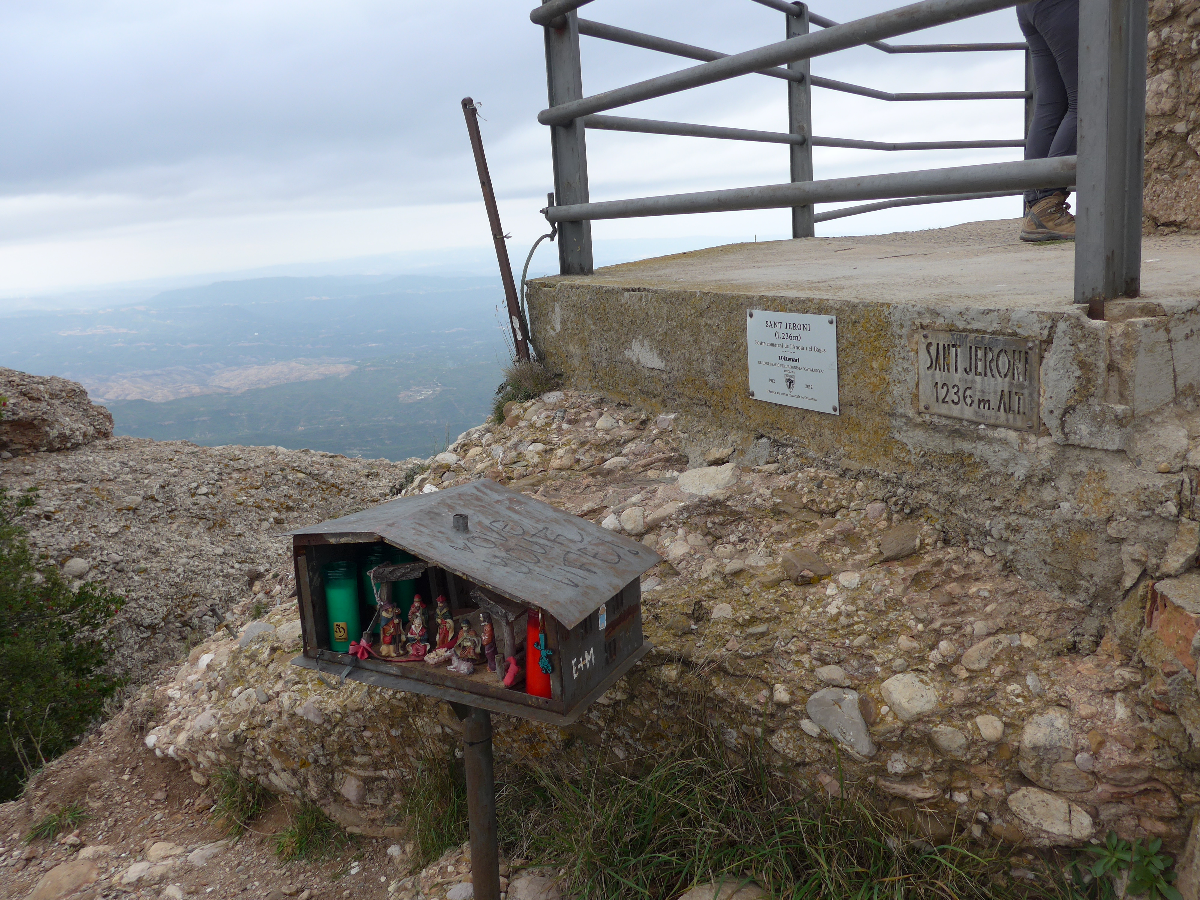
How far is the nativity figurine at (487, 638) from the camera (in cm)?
187.5
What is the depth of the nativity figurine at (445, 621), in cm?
193.9
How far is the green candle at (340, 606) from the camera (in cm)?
205.3
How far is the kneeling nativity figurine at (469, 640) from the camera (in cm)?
189.7
